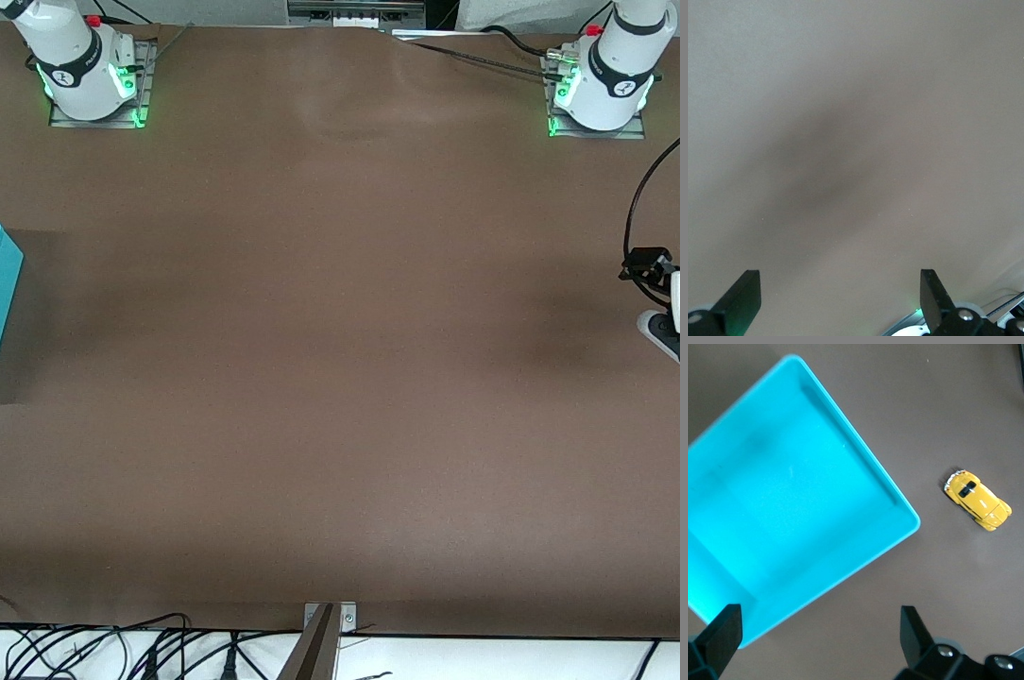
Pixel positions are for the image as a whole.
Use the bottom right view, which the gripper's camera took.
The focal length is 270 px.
The estimated width of the car located at (979,500) is 4.1 centimeters.
Along its longest axis, the car located at (979,500) measures 10.5 centimeters.
The range from the camera to the car located at (979,500) is 38.2 centimeters.
